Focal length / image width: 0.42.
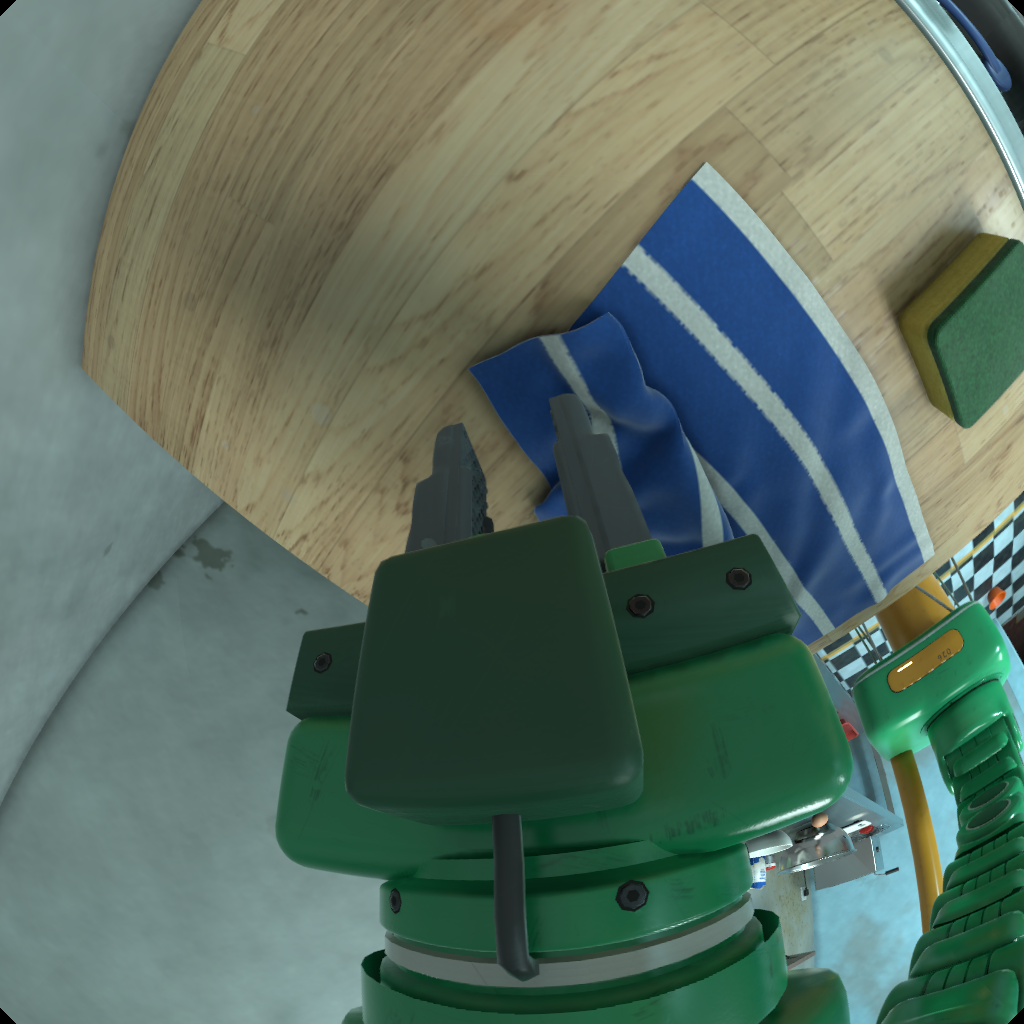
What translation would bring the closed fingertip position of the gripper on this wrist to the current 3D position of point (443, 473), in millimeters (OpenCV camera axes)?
(-22, 15, -29)

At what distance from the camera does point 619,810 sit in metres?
0.045

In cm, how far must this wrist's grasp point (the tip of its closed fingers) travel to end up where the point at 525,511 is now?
8.5

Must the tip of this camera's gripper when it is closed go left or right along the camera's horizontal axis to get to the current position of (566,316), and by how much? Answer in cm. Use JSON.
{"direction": "right", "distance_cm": 2.2}

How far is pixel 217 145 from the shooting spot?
12.7 centimetres

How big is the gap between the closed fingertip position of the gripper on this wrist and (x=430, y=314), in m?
0.079

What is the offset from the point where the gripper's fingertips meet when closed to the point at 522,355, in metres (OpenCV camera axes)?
(0.003, -0.041, 0.020)

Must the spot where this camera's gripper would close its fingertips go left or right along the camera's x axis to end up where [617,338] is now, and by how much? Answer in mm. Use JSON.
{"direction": "right", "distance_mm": 41}

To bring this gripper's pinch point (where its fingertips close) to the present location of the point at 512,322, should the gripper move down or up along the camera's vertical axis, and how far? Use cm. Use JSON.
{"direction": "up", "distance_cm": 5.8}

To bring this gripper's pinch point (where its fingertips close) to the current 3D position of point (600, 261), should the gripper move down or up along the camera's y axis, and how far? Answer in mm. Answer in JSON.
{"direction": "up", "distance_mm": 79}

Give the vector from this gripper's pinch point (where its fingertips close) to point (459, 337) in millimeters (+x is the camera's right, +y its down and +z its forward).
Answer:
(-25, -54, 29)

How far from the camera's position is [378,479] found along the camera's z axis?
0.782 feet

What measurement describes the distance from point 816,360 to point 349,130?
0.786ft

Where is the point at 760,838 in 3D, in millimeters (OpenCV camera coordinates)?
(641, 842, 749)

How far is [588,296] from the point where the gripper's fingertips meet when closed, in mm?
74

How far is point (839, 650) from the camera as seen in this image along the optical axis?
1566mm

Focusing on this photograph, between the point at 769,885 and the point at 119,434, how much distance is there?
8.385 ft

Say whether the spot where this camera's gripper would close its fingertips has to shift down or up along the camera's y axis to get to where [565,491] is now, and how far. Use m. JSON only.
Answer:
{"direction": "down", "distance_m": 0.021}

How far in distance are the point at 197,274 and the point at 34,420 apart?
0.713 ft

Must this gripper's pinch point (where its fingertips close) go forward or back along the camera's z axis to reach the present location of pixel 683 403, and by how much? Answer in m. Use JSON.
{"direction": "forward", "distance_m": 0.030}
